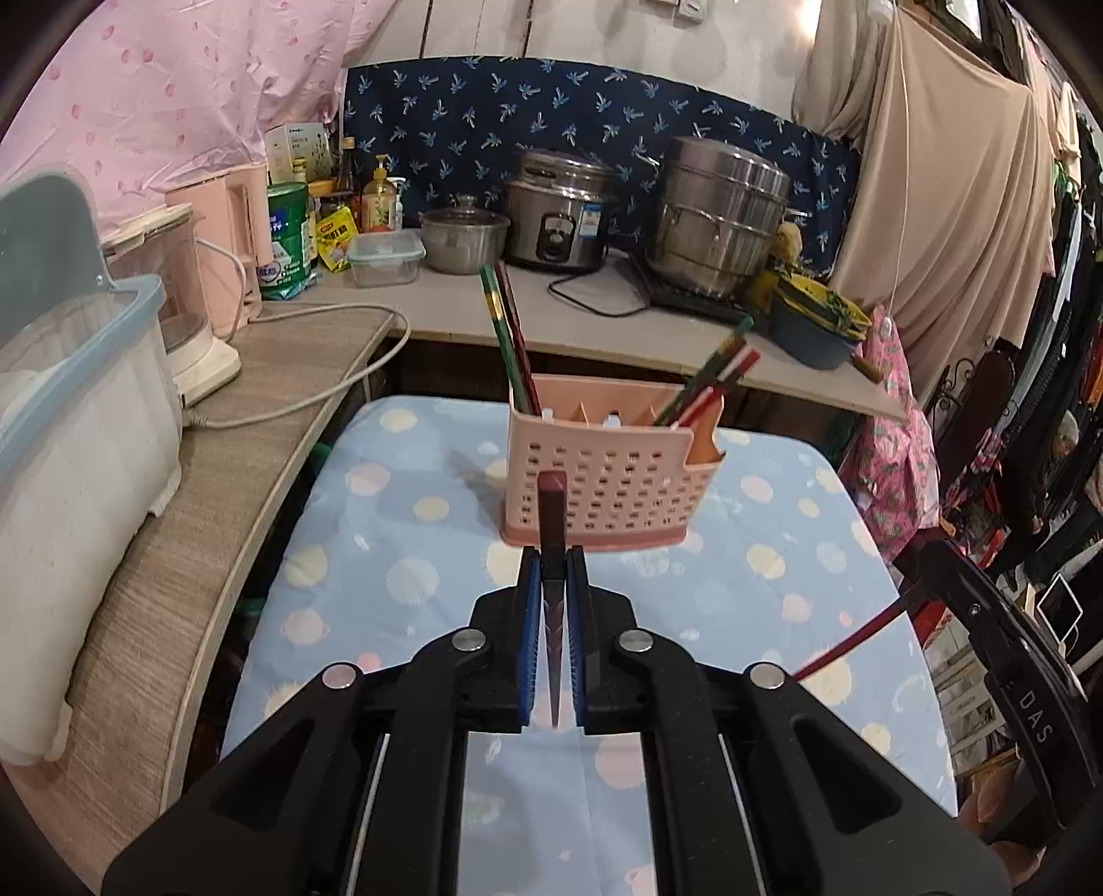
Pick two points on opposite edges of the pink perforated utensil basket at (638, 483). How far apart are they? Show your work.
Real span: about 15.6 cm
Edge pixels: (608, 549), (620, 380)
Span in pixels = sqrt((620 - 608)^2 + (549 - 380)^2) = 169 px
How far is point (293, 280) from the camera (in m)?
0.615
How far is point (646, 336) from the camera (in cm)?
69.4
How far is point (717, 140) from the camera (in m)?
0.838
